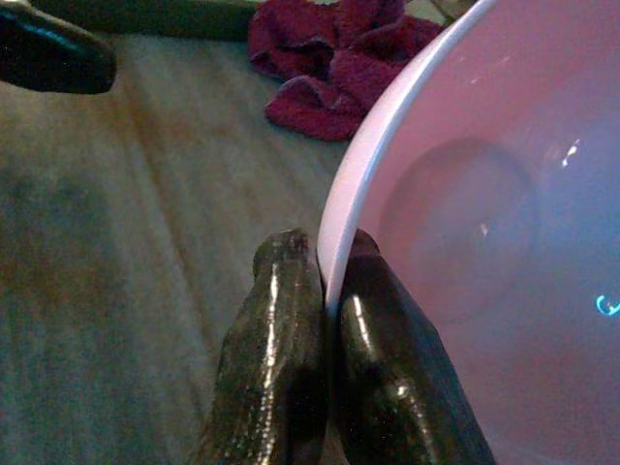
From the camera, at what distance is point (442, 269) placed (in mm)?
133

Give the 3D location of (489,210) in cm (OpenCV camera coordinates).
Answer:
(6.3, -0.6, 13.5)

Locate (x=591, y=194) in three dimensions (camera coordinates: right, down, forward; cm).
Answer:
(10.1, -1.1, 13.7)

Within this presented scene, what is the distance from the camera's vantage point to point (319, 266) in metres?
0.08

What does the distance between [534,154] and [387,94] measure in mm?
83

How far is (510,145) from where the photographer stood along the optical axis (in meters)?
0.13

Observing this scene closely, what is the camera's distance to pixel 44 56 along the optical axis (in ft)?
0.40

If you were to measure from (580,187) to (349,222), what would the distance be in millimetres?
113

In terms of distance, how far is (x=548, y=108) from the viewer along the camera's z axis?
0.12 metres

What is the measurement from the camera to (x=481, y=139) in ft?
0.41

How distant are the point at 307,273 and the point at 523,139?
10.0 cm

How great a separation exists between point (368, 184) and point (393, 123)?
0.01 meters

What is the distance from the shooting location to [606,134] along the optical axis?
0.13 m

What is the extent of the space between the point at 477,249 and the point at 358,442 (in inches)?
3.76

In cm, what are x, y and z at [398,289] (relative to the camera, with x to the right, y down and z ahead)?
(1.6, 1.1, 6.8)

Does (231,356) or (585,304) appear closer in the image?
(231,356)

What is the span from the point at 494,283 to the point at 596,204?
0.04 meters

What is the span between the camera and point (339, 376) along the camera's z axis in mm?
64

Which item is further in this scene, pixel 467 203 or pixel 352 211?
pixel 467 203

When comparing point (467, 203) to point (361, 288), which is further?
point (467, 203)

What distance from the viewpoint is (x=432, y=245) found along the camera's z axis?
5.15 inches
